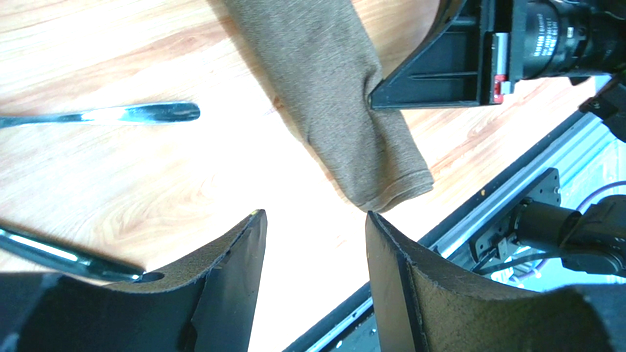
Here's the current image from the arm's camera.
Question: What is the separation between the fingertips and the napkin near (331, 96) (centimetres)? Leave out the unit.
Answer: 14.0

